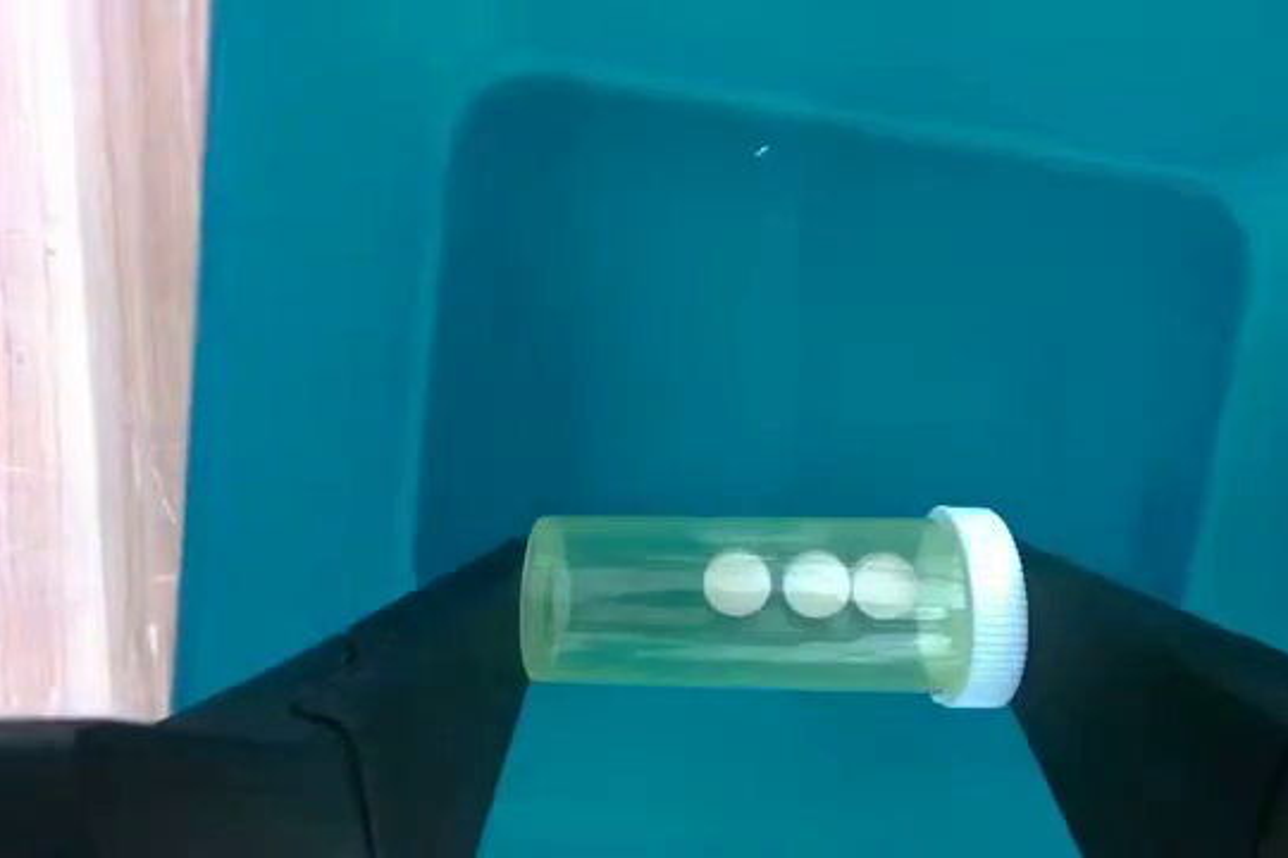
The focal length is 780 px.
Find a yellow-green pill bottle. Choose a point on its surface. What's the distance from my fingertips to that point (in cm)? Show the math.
Where the fingertips would meet: pixel (761, 565), depth ≈ 10.9 cm
Yellow-green pill bottle: pixel (757, 604), depth ≈ 9.6 cm
Ahead = object depth − fingertip depth = 9.6 − 10.9 = -1.3 cm
Right of the fingertips ≈ -0.2 cm
Down from the fingertips ≈ 0.3 cm
Total distance = √(ahead² + right² + down²) = √((-1.3)² + (-0.2)² + 0.3²) = 1.3 cm
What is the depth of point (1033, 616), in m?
0.091
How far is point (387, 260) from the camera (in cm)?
13.8
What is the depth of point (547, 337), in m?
0.148
